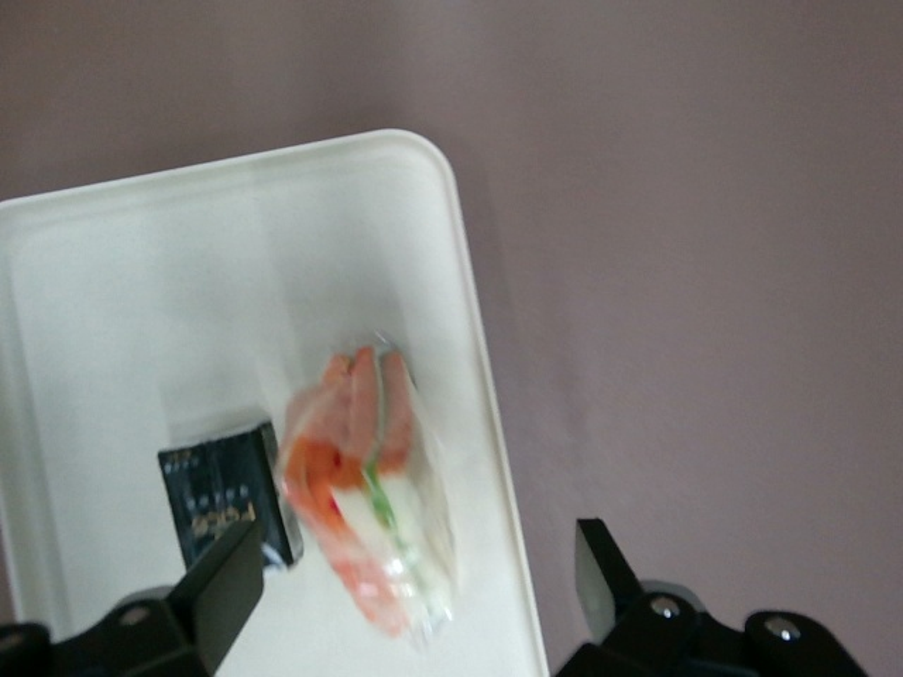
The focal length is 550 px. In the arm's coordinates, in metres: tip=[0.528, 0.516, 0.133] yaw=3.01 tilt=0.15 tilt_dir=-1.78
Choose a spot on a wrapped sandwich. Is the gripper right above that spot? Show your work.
Wrapped sandwich: at (370, 487)
Spot straight below the gripper: (439, 442)
Offset right in the picture ≈ -0.021 m
Offset up in the picture ≈ 0.002 m
Picture right, in the arm's axes = (cos(yaw), sin(yaw)) = (cos(3.01), sin(3.01)) = (-0.991, 0.131)
Picture up, in the arm's axes = (-sin(yaw), cos(yaw)) = (-0.131, -0.991)
Move = offset right × picture right + offset up × picture up = -0.021 × (-0.991, 0.131) + 0.002 × (-0.131, -0.991) = (0.021, -0.005) m
Target = tip + move = (0.528, 0.516) + (0.021, -0.005) = (0.549, 0.511) m
Distance to move = √(0.021² + (-0.005)²) = 0.022 m
Lined up (within 0.02 m)? 0.022 ≥ 0.02, so no
